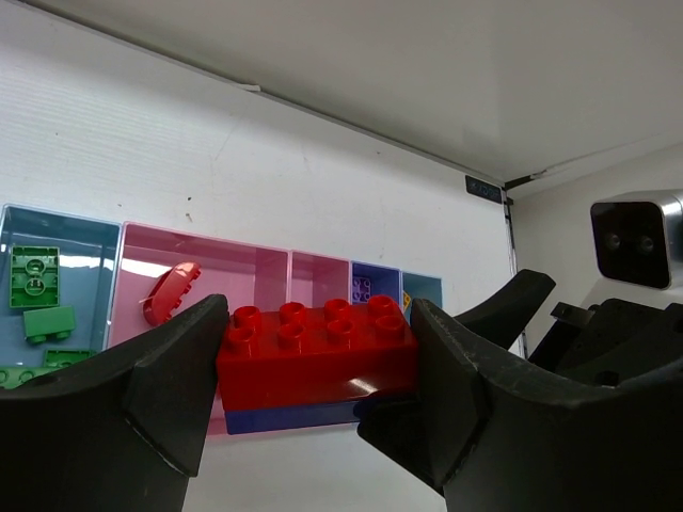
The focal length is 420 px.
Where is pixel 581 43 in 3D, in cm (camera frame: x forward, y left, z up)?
(45.5, -27.2, 23.8)

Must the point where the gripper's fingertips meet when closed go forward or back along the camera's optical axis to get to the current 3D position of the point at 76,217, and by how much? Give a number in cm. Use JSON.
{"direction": "forward", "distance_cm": 15.7}

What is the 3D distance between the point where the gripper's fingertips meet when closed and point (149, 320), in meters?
0.280

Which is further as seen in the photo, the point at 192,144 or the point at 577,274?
the point at 577,274

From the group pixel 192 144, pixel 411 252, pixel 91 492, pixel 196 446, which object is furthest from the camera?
pixel 411 252

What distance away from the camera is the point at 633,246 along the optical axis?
0.630ft

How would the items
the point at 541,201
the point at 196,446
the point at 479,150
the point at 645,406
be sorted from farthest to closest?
the point at 541,201
the point at 479,150
the point at 196,446
the point at 645,406

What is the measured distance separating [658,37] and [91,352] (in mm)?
646

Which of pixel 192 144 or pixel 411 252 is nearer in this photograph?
pixel 192 144

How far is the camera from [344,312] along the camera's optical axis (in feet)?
0.478

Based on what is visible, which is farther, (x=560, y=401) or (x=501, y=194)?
(x=501, y=194)

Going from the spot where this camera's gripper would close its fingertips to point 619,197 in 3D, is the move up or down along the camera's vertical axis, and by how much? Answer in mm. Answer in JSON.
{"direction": "up", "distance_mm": 47}

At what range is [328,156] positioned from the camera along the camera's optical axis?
1.822 ft

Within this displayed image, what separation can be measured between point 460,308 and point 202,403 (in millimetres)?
594

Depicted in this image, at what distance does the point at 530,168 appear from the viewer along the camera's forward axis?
0.770 meters

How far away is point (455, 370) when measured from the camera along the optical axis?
0.092 metres

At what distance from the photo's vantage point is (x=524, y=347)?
30.32 inches

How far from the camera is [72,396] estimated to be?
6.3 centimetres

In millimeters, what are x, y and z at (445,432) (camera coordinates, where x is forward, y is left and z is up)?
(100, -27, -41)

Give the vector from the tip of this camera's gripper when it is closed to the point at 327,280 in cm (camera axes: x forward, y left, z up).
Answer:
(32.5, 0.2, -0.6)

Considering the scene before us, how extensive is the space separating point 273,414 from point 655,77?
0.631 meters

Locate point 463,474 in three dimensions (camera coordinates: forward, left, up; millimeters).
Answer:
(86, -27, -44)

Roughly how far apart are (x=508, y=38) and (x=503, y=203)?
1.379ft

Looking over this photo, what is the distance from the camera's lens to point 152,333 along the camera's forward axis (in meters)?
0.107

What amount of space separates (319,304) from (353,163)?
0.215m

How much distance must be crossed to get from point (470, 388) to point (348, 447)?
1.488 ft

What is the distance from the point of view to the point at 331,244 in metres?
0.532
